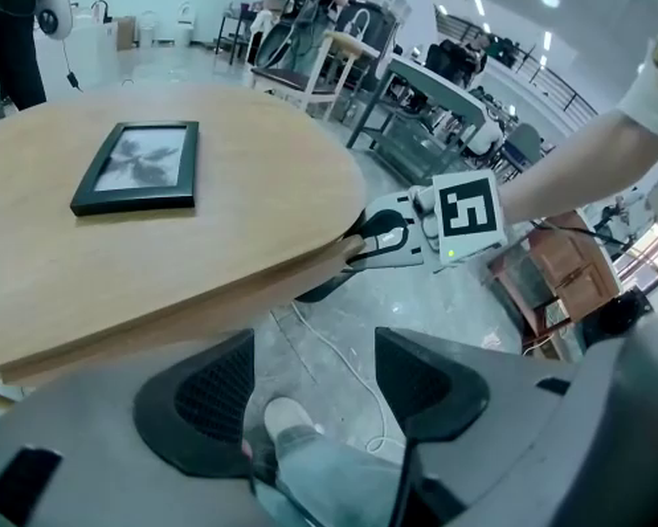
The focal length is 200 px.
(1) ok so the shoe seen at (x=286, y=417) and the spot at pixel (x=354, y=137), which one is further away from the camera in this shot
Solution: That's the spot at pixel (x=354, y=137).
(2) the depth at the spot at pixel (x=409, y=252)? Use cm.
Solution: About 23.1 centimeters from the camera.
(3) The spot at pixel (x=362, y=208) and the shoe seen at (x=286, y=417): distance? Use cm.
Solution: Around 50.6 centimeters.
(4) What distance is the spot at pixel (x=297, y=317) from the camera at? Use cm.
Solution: Depth: 61.3 centimeters.
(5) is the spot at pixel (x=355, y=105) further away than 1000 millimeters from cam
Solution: Yes
